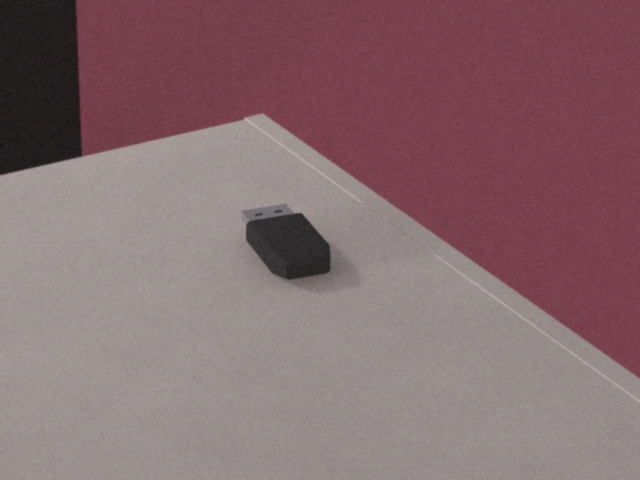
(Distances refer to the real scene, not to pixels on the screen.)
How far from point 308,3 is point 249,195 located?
3321mm

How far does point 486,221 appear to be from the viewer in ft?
9.847

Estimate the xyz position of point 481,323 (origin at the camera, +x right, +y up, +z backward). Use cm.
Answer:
(4.4, -2.3, -50.4)

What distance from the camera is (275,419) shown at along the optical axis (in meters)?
0.460

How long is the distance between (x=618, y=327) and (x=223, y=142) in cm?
216.6

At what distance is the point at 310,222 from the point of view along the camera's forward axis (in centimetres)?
55.5

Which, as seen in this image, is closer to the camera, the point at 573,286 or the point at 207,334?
the point at 207,334

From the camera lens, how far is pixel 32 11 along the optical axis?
265.2cm

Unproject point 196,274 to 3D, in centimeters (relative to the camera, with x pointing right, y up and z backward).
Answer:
(-3.5, -1.0, -52.5)

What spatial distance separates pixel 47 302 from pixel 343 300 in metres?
0.081

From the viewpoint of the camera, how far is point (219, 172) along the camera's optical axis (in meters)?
0.583

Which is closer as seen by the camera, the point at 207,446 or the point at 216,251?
the point at 207,446

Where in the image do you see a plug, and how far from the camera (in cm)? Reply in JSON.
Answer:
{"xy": [286, 242], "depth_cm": 52.8}

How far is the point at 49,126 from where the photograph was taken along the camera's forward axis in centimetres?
272.4

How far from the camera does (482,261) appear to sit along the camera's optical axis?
2881 mm

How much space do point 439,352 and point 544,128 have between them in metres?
2.872

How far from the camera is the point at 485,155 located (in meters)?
3.223

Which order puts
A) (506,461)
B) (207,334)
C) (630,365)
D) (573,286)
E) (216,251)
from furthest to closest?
1. (573,286)
2. (630,365)
3. (216,251)
4. (207,334)
5. (506,461)
